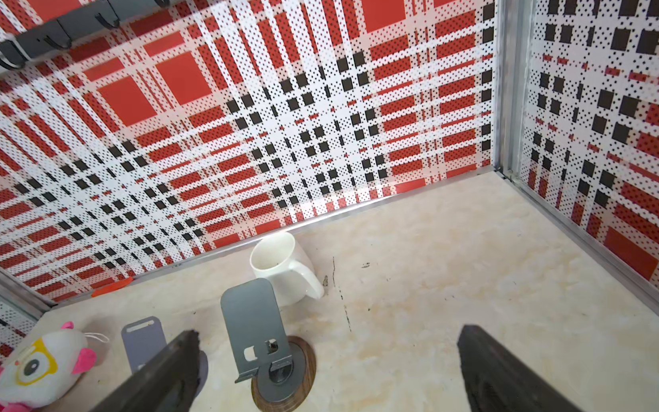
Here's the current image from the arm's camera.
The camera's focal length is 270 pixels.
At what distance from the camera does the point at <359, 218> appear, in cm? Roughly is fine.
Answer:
57 cm
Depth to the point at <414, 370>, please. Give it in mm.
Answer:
333 mm
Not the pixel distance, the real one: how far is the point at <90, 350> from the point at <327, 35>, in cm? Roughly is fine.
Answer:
66 cm
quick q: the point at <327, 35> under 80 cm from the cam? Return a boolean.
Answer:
True
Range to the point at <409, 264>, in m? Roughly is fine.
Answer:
0.45 m
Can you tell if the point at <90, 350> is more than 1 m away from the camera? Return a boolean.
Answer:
False
